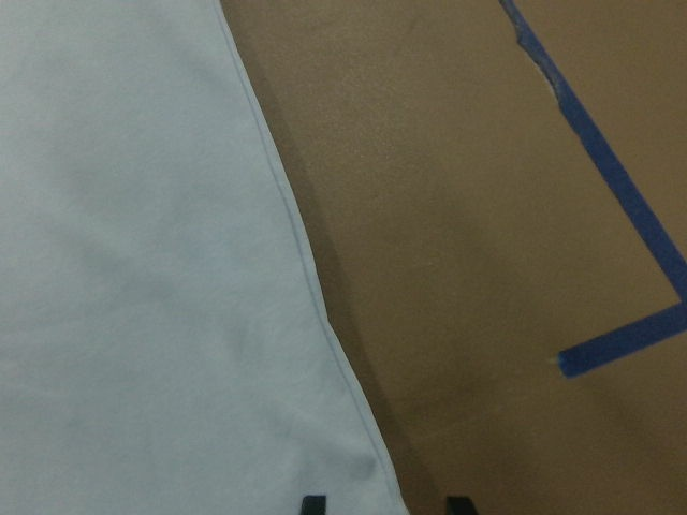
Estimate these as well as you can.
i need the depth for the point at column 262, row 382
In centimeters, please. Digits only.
19.4
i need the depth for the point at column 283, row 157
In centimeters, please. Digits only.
23.0
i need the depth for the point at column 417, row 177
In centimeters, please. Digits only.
22.0
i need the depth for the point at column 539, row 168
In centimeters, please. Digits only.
21.6
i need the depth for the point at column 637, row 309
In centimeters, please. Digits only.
19.2
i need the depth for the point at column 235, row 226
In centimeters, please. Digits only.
21.8
